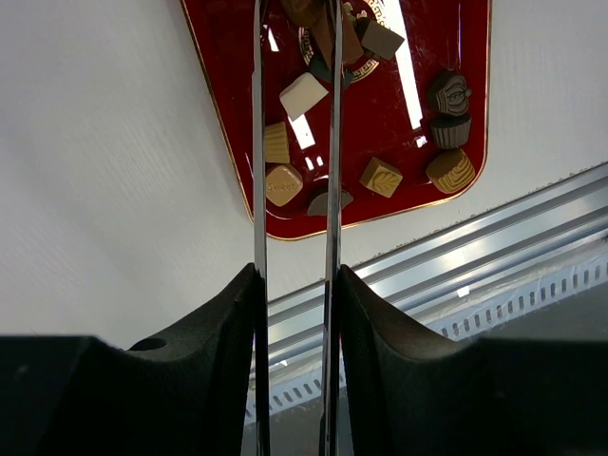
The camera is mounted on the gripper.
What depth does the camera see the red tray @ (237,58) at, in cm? It's 22.0 cm away.
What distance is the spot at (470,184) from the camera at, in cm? 26.0 cm, roughly.
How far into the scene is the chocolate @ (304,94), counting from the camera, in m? That's 0.211 m.
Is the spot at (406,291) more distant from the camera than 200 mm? Yep.
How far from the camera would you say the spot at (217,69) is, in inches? 8.5 in.
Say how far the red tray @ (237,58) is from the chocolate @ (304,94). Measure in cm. It's about 4.7 cm.
